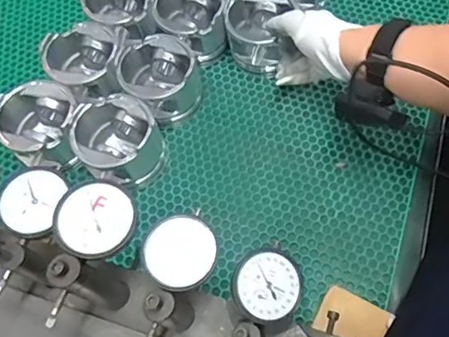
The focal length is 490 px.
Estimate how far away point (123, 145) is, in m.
0.537
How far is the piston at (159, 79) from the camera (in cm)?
62.5
